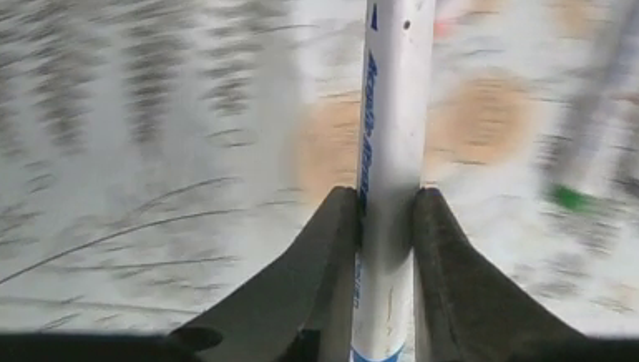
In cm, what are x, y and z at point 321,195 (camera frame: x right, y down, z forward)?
(0.1, 0.4, 20.2)

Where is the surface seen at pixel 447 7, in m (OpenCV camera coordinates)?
(0.035, -0.047, 0.187)

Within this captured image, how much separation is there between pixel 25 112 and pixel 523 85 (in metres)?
0.14

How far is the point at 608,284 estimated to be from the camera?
0.24m

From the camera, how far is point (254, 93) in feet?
0.62

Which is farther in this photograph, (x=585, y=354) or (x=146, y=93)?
(x=146, y=93)

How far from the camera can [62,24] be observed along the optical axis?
170 millimetres

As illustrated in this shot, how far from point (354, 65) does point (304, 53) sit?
0.01m

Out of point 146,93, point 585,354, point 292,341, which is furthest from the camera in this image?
point 146,93

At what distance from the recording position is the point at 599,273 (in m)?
0.24

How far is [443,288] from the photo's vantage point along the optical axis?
9.1 centimetres

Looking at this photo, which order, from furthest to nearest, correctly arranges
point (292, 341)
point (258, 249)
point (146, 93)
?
1. point (258, 249)
2. point (146, 93)
3. point (292, 341)

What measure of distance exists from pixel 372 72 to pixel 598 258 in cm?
14.5

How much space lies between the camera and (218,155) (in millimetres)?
190

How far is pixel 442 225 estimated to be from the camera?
0.12 metres

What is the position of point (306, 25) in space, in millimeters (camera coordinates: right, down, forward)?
(-3, -41, 186)

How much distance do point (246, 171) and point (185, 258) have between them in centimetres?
2.8

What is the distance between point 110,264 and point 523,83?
12.6 centimetres

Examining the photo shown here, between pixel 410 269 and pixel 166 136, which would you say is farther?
pixel 166 136

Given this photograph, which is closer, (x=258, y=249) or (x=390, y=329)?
(x=390, y=329)

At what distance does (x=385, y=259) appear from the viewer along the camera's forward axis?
0.14 m

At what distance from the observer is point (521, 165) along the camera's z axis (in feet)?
0.72

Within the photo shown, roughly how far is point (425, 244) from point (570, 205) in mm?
135
